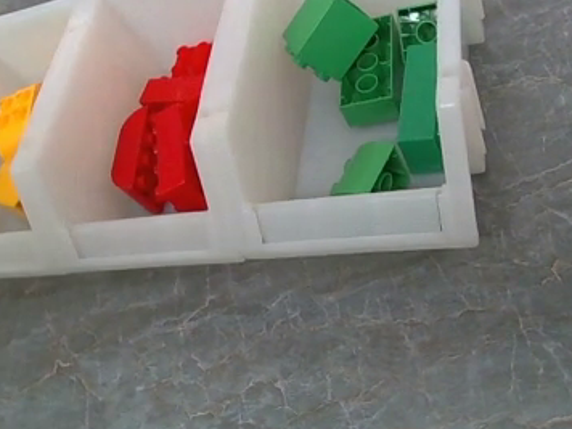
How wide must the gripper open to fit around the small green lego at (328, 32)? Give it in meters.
0.041

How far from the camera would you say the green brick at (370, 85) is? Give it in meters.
0.355

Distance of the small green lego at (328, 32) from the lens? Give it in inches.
13.4

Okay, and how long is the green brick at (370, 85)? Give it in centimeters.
5.8

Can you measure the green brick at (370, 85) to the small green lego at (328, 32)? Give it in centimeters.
3.8

